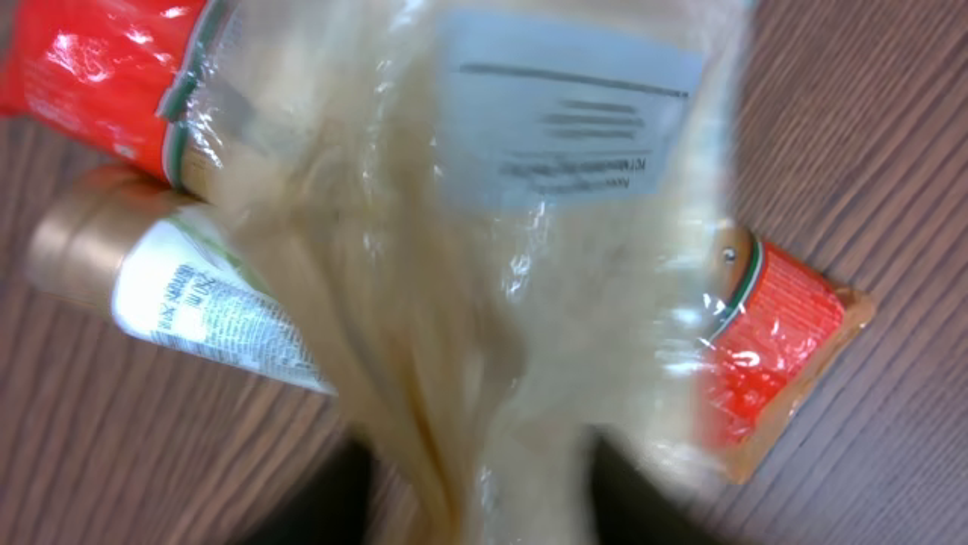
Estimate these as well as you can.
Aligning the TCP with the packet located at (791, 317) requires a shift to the right.
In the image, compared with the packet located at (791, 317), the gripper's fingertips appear lower.
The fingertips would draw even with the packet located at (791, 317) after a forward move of 9cm.
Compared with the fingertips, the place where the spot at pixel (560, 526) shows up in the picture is lower.
